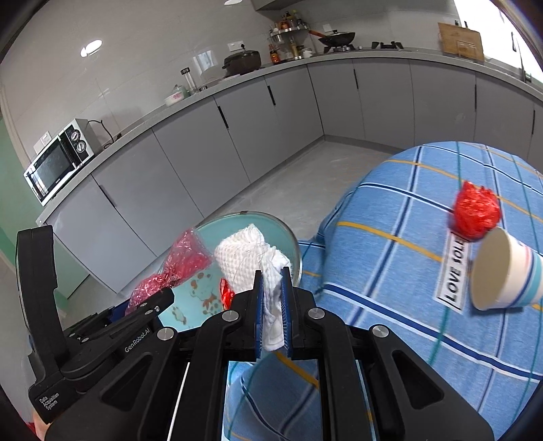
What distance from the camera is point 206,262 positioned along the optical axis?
0.621 feet

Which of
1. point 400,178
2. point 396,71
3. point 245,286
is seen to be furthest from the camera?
point 396,71

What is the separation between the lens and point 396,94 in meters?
0.96

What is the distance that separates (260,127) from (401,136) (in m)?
0.99

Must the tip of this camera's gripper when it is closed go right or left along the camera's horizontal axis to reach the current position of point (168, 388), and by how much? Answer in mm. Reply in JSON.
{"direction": "left", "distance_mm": 34}

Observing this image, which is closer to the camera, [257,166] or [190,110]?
[190,110]

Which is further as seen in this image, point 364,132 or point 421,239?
point 364,132

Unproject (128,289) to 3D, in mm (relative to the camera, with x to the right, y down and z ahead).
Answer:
(-916, 433, 1100)

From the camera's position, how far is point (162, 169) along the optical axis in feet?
3.25

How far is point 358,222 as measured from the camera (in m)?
0.22

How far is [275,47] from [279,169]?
1.34 metres

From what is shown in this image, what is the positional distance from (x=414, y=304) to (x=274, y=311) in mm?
123

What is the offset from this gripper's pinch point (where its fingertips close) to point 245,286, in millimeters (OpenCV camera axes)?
(-17, 7, 10)

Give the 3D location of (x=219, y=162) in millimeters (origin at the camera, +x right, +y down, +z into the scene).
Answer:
(-301, -366, 1206)

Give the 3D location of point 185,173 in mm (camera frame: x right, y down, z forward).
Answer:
(-470, -279, 1096)

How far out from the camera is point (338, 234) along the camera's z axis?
0.739 ft

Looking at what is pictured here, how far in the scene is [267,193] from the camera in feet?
4.71

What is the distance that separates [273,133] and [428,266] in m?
1.39

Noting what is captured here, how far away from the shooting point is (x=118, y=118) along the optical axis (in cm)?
109.5

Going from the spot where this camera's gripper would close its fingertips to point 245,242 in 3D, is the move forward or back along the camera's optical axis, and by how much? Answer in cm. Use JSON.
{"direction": "forward", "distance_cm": 3.5}

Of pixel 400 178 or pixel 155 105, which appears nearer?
pixel 400 178

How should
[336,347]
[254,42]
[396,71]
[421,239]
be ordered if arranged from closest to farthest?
1. [336,347]
2. [421,239]
3. [396,71]
4. [254,42]

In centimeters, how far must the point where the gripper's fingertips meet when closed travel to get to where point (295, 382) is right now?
10.4

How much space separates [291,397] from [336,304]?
95 mm

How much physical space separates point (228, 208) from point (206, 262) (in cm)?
125.0

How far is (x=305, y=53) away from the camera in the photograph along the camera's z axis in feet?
4.28

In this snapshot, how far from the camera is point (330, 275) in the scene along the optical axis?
0.19m
